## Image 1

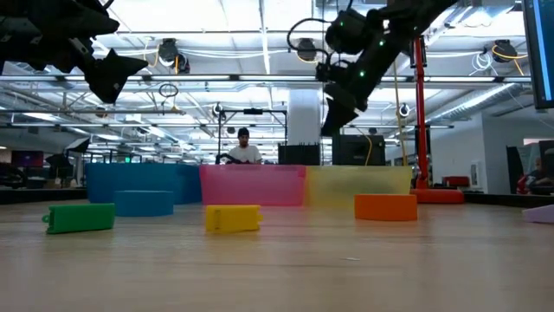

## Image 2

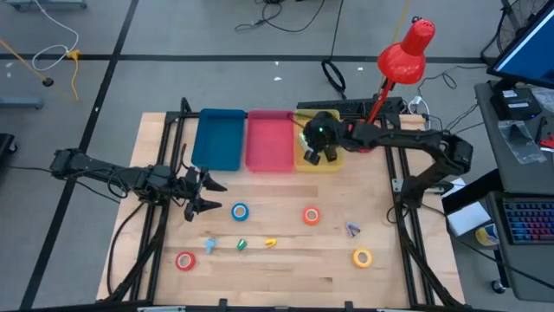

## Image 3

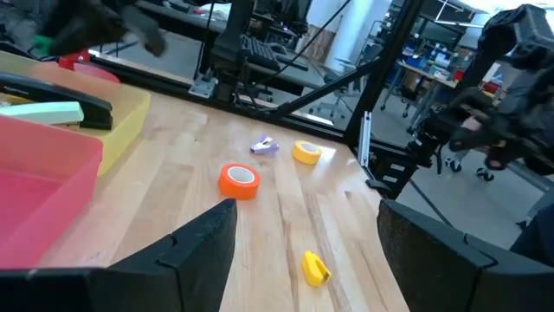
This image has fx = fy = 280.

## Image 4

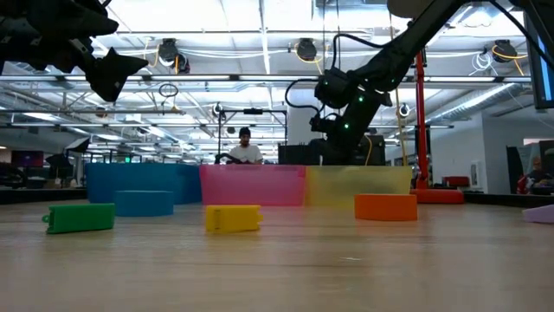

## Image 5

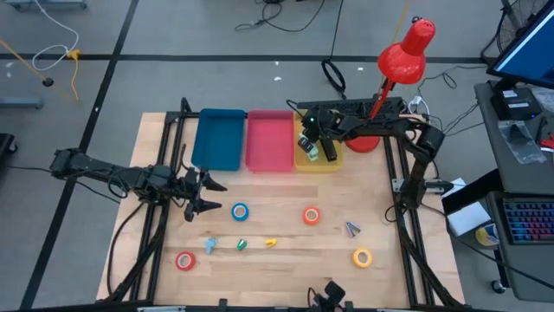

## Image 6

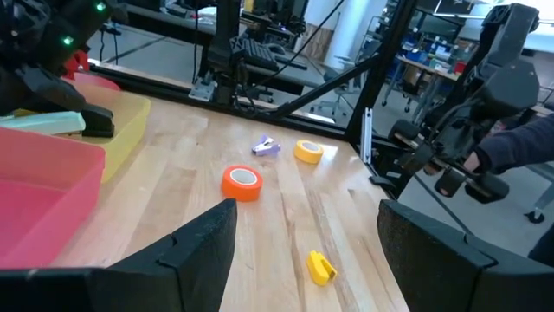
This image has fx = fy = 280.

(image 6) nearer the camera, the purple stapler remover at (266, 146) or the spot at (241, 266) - the spot at (241, 266)
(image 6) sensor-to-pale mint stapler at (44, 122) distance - 355 millimeters
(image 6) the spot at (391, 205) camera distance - 98 millimeters
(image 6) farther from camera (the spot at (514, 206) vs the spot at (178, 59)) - the spot at (178, 59)
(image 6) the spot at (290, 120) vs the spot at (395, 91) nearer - the spot at (290, 120)
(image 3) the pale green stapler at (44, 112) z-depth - 351 millimeters
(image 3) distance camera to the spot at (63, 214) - 264 millimeters
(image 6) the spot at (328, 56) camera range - 4991 millimeters
